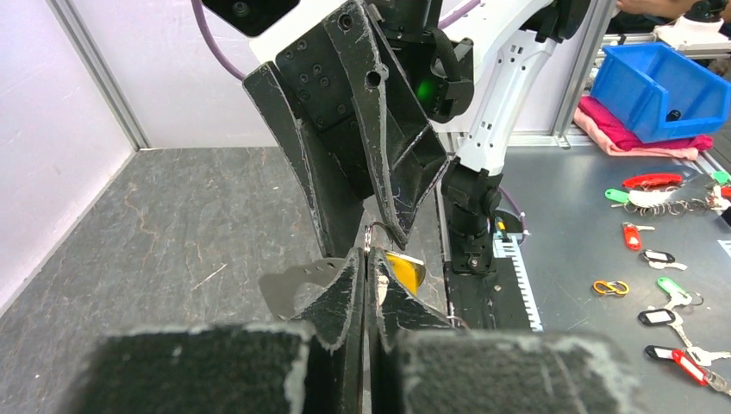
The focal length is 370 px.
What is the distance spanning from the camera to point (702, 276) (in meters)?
0.577

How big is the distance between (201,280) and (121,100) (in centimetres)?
53.0

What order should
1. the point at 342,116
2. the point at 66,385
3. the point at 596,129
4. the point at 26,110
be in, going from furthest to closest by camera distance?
1. the point at 596,129
2. the point at 26,110
3. the point at 66,385
4. the point at 342,116

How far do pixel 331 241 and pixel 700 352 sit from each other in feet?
1.920

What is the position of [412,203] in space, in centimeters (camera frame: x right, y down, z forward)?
(2.0, -0.3, 18.1)

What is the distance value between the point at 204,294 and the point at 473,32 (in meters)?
0.536

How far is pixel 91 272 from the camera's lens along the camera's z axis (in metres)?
0.638

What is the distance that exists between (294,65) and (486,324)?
0.462 metres

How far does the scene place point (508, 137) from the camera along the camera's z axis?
0.525 m

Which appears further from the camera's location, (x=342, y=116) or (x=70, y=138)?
(x=70, y=138)

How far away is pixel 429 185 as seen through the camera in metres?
0.197

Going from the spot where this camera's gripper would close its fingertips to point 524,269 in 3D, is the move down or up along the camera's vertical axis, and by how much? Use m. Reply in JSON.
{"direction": "down", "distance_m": 0.081}

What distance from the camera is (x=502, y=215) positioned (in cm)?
68.8

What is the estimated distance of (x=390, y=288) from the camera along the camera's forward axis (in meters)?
0.101

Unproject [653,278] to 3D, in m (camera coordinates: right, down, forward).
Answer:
(0.444, 0.110, 0.580)

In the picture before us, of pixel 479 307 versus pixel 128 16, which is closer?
pixel 479 307

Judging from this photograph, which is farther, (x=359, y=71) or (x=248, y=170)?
(x=248, y=170)

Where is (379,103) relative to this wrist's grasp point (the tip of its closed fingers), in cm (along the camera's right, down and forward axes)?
(0.6, -6.7, 2.4)

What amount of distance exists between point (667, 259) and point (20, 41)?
1157 mm

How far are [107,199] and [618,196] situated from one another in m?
1.027

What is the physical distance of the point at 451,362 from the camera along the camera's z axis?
3.1 cm

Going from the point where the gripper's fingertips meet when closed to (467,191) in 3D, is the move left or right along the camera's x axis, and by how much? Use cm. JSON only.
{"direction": "right", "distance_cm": 14.6}

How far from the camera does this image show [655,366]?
484mm

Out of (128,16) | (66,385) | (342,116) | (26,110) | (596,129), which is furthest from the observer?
(596,129)

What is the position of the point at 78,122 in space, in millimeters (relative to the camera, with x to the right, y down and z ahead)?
(-607, -179, 765)

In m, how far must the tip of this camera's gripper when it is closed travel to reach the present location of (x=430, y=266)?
0.485

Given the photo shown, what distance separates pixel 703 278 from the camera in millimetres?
575
